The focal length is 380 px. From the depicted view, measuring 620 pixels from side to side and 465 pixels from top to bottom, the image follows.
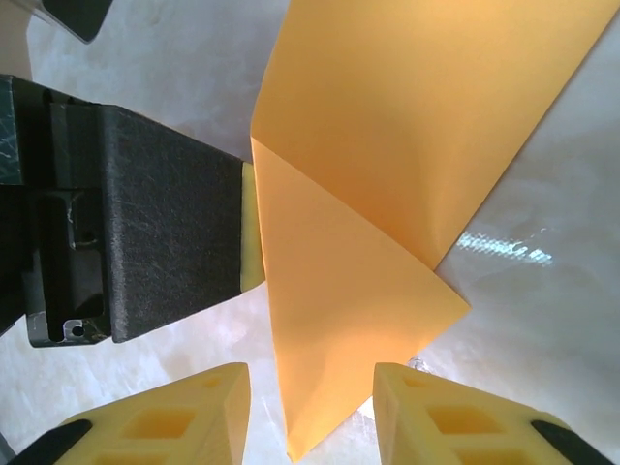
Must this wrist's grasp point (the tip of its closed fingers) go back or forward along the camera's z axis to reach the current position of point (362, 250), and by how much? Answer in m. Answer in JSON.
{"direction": "forward", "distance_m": 0.030}

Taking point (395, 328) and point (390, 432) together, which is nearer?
point (390, 432)

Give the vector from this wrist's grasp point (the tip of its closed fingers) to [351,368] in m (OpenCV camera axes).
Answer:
(0.014, 0.010, 0.038)

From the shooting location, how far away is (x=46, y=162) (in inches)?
3.05

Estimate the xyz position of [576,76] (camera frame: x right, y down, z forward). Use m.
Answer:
(0.072, -0.043, 0.101)

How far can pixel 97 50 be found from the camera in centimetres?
24.6

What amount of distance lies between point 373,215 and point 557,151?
0.186ft

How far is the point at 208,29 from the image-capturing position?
184 mm

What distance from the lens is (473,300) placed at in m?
0.116

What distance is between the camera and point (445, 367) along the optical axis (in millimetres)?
121

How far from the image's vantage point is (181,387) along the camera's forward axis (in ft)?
0.249

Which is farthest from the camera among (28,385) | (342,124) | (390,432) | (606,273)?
(28,385)

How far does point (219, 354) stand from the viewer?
180mm

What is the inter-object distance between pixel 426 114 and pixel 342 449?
124 millimetres

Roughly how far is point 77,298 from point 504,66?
13.1 centimetres

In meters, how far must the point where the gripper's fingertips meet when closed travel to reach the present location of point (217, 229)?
0.046

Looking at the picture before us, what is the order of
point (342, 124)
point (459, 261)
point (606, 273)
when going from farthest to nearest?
point (342, 124), point (459, 261), point (606, 273)

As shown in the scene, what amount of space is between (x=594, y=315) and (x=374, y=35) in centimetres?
11.1

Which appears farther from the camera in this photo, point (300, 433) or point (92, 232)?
point (300, 433)

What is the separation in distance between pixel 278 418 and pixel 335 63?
5.69 inches

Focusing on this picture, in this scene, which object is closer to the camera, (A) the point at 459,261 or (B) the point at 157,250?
(B) the point at 157,250

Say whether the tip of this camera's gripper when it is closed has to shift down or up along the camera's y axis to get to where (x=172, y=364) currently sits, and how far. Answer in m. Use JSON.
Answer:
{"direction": "down", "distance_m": 0.032}

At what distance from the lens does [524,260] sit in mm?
109

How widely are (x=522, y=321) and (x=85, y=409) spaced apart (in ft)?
0.900

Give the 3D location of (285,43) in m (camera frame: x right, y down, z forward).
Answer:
(-0.010, -0.079, 0.154)

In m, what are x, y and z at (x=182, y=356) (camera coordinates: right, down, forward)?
(-0.066, 0.062, 0.196)

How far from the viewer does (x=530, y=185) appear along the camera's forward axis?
10.8 cm
